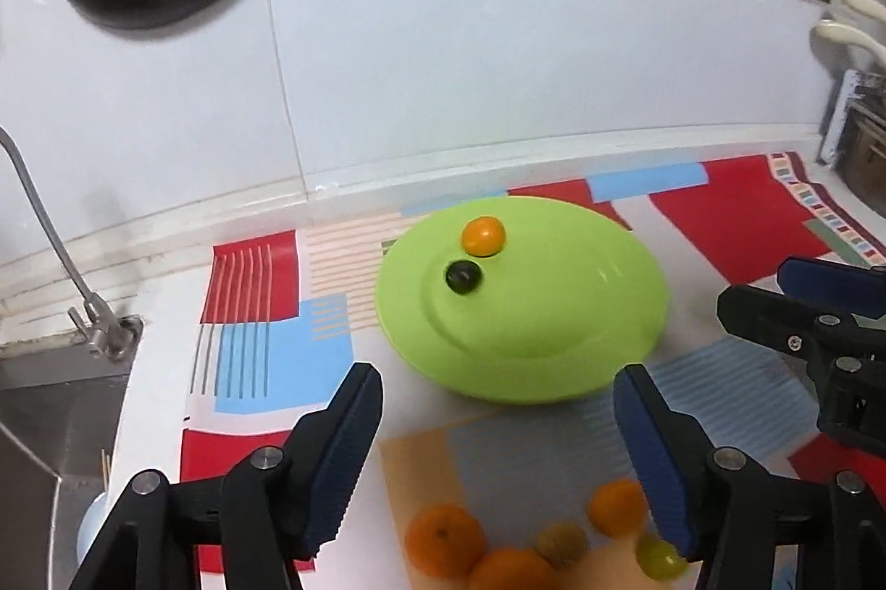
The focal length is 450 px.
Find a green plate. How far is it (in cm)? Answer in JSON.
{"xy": [569, 307], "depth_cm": 33.1}
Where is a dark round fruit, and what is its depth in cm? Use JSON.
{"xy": [464, 274], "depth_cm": 32.9}
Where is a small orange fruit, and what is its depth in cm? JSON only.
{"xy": [444, 542], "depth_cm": 17.3}
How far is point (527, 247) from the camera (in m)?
0.38
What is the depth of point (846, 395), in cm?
7.3
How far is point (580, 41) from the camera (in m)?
0.38
